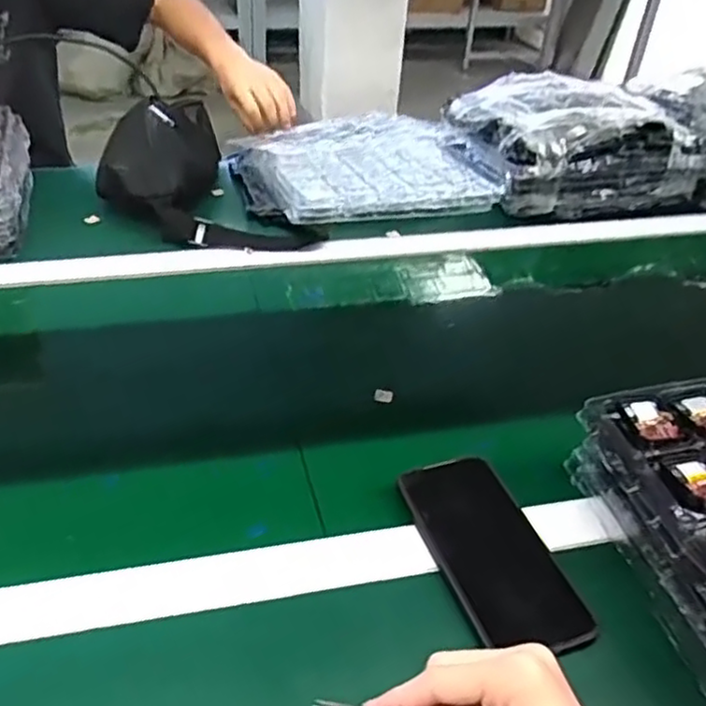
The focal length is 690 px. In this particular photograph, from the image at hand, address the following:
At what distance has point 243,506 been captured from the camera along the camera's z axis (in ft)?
1.93

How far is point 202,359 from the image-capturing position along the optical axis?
1487mm

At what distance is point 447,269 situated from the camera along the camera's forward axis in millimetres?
929

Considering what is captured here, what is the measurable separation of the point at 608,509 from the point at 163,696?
1.114 feet

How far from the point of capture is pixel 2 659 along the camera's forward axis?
1.326ft

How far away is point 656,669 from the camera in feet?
1.46

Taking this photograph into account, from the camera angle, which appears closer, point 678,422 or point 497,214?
point 678,422

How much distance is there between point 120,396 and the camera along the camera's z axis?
1.46 m

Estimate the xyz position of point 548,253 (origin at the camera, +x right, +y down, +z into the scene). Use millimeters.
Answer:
(262, -132, 958)

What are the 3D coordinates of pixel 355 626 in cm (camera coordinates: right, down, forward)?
(0.2, 18.1, 45.1)

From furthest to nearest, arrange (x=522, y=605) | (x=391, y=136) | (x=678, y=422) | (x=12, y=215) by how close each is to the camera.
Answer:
(x=391, y=136) > (x=12, y=215) > (x=678, y=422) > (x=522, y=605)

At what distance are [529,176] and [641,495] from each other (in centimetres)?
56.6

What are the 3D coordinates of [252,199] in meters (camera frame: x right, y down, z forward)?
(-0.134, -0.203, 0.926)

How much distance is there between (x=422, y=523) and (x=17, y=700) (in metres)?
0.29

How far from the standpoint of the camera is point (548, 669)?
0.35 metres

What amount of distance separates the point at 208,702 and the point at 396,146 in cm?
78.7

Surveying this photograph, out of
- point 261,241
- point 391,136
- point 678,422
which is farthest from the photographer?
point 391,136

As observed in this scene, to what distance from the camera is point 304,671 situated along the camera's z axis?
447mm

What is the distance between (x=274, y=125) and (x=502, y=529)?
78.5cm

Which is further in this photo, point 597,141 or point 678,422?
point 597,141

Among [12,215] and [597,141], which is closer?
[12,215]

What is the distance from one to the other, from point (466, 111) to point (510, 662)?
88.5 cm

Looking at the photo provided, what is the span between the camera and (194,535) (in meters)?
0.60
